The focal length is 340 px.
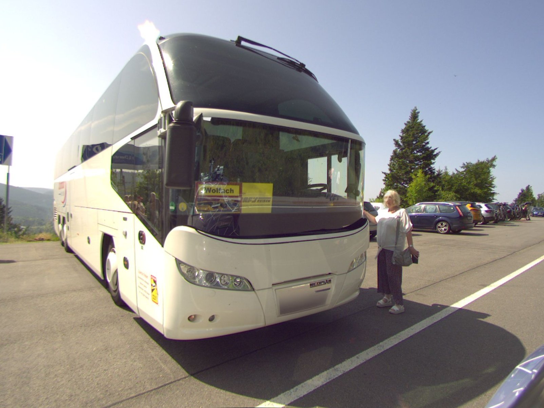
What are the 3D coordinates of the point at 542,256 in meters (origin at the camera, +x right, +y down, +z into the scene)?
(7.59, 1.43, 9.89)

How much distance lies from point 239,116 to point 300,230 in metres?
1.19

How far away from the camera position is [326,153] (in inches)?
188

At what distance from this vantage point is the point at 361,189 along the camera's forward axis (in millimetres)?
4368

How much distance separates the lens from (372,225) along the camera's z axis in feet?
13.6

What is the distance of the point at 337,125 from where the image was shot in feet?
11.8

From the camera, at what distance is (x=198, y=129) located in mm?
2392

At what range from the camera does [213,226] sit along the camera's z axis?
284 cm

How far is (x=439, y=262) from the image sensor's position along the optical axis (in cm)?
861

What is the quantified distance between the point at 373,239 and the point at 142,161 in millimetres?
2976

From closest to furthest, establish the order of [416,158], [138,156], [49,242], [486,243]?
[138,156]
[49,242]
[486,243]
[416,158]

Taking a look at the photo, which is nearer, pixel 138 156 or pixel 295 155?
pixel 138 156

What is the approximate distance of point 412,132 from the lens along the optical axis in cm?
3662

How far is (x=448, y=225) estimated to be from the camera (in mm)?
16799

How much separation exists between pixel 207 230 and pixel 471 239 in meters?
14.3

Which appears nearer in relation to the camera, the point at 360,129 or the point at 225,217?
the point at 225,217

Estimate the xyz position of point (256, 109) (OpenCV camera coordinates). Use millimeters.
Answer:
(-139, -803, 2977)

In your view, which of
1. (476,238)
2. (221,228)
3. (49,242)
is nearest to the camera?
(221,228)

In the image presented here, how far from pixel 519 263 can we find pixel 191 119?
944 cm

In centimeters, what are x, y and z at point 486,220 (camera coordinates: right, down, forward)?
(1526, 114, 2487)

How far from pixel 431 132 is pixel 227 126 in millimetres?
38307

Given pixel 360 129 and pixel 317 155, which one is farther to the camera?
pixel 317 155

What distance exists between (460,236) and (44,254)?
52.7 ft
